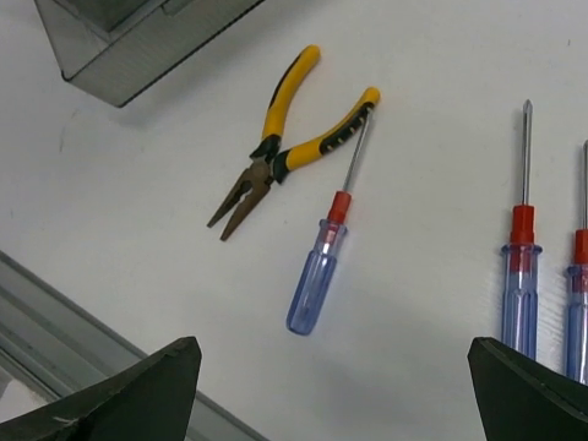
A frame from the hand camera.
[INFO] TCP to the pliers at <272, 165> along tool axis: 217 millimetres
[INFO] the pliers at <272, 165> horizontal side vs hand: left
